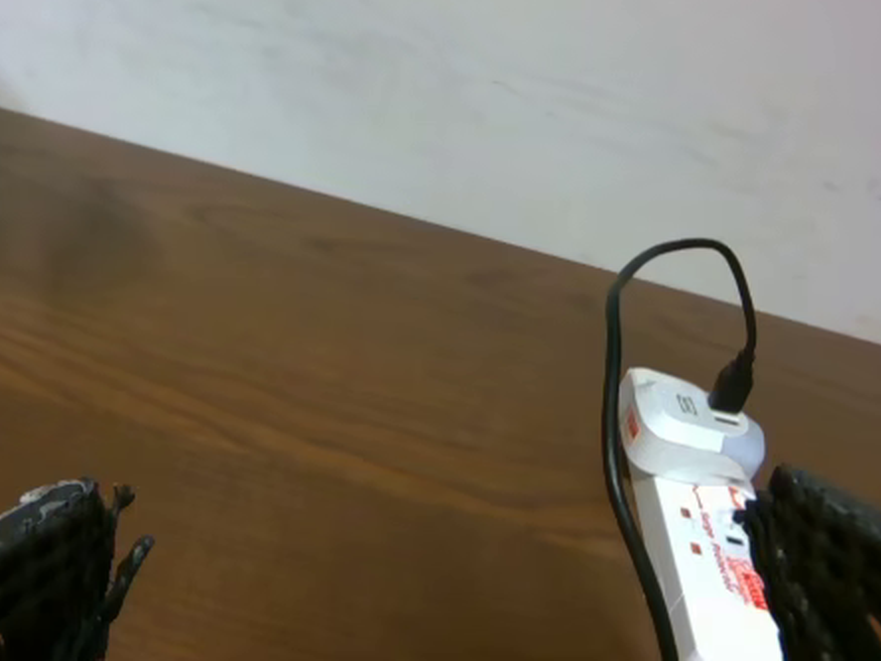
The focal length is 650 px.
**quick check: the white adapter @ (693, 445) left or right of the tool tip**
Right

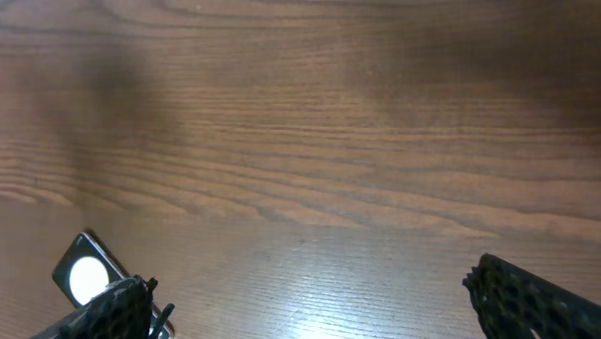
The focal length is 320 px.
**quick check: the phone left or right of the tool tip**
Left

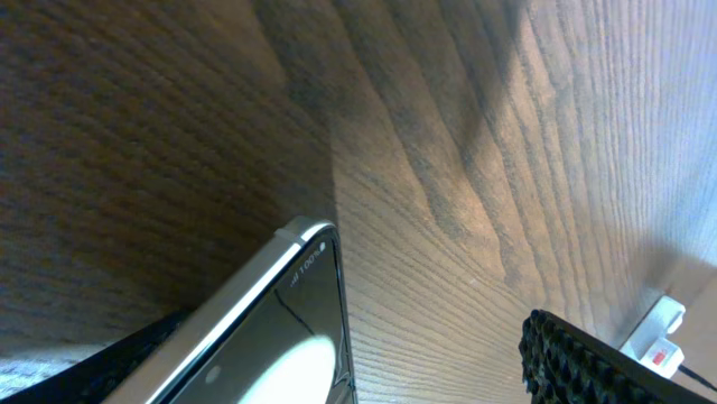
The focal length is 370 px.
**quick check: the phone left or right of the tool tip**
Left

